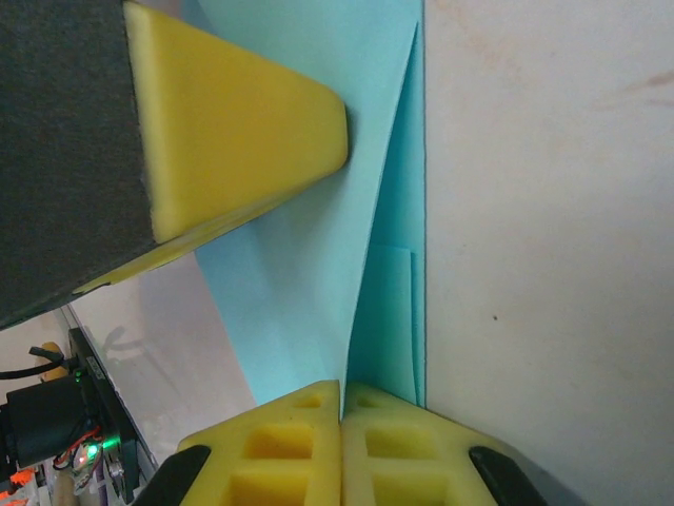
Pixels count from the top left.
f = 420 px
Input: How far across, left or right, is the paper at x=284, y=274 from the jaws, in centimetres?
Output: 1.5 left
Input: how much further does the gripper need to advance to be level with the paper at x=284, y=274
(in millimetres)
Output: 26
